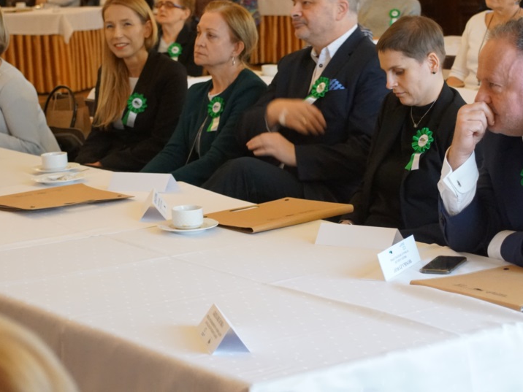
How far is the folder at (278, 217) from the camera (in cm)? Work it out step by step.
Opposite edges: (205, 215), (352, 207)
Real size parallel to the image plane ≈ 39.4 cm
Apparent size = √((352 - 205)² + (215 - 207)²) = 147 px
Focal length ≈ 1520 px
Distance = focal length · real size / apparent size = 1520 · 39.4 / 147 = 407.4 cm
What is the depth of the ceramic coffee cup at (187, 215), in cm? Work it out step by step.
Opposite edges: (171, 217), (203, 217)
Real size parallel to the image plane ≈ 8.2 cm
Apparent size = 203 - 171 = 32 px
Distance = focal length · real size / apparent size = 1520 · 8.2 / 32 = 389.5 cm
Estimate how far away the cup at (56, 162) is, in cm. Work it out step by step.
Opposite edges: (41, 161), (67, 161)
Real size parallel to the image plane ≈ 8.5 cm
Apparent size = 67 - 41 = 26 px
Distance = focal length · real size / apparent size = 1520 · 8.5 / 26 = 496.9 cm
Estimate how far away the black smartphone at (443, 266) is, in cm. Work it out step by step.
Opposite edges: (419, 271), (466, 257)
Real size parallel to the image plane ≈ 11.2 cm
Apparent size = √((466 - 419)² + (271 - 257)²) = 49 px
Distance = focal length · real size / apparent size = 1520 · 11.2 / 49 = 347.4 cm
